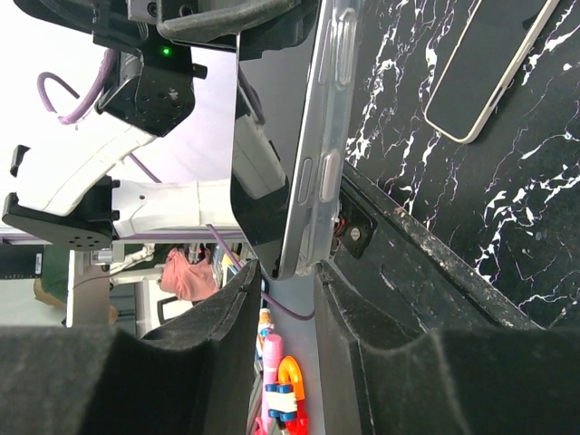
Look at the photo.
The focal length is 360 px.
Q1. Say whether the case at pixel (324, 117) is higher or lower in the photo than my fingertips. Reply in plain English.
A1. The case at pixel (324, 117) is higher in the photo.

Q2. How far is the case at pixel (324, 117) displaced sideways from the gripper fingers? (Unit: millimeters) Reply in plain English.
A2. With respect to the gripper tips, the lateral displacement of the case at pixel (324, 117) is 12 millimeters to the right.

